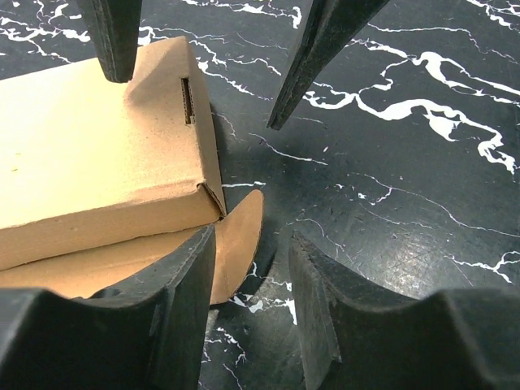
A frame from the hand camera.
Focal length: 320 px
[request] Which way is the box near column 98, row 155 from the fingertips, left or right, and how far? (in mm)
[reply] Left 70 mm.
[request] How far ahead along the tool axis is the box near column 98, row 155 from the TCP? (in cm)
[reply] Approx. 2.7 cm.
